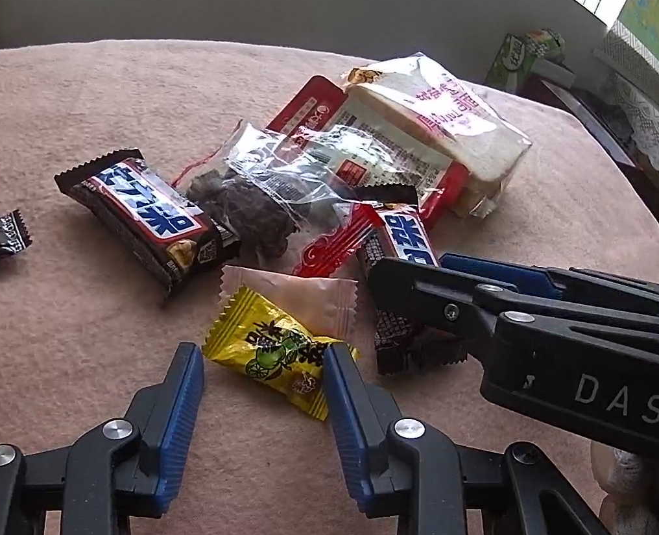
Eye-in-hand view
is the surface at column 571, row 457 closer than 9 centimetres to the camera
no
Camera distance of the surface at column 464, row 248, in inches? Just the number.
8.0
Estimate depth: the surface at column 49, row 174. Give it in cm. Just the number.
14.9
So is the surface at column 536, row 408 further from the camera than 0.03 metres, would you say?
yes
